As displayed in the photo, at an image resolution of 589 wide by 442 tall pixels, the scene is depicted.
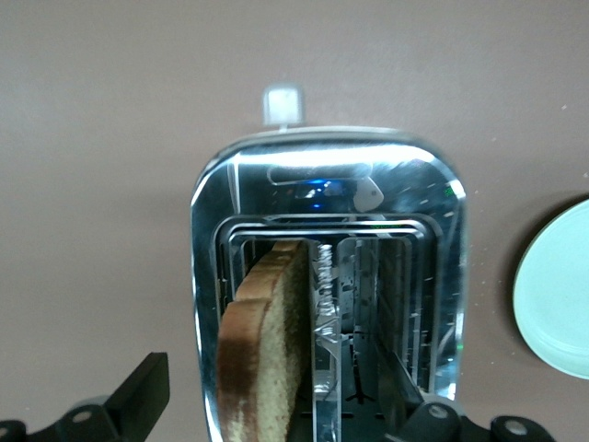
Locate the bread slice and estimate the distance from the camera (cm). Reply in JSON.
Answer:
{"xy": [261, 345], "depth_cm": 16.3}

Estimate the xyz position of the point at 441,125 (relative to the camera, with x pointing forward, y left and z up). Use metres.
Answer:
(0.347, -0.141, 0.097)

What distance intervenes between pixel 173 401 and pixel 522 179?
0.46m

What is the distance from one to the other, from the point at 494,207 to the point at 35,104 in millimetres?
483

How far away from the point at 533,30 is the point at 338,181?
0.29m

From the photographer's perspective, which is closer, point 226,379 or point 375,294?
point 226,379

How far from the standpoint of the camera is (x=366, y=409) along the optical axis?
0.823 feet

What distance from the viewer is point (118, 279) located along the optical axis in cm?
39.9

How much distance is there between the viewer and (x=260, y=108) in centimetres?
35.3

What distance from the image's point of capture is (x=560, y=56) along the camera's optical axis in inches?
12.95

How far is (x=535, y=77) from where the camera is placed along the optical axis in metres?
0.33

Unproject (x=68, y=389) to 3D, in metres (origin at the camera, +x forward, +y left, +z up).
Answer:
(0.433, 0.281, -0.201)

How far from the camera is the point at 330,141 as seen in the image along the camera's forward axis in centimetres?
18.1

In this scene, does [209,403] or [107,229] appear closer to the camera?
[209,403]

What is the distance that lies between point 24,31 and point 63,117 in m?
0.09

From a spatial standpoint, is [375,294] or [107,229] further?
[107,229]

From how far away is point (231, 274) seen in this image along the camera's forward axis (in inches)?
7.75

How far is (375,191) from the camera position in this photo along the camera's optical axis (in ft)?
0.59
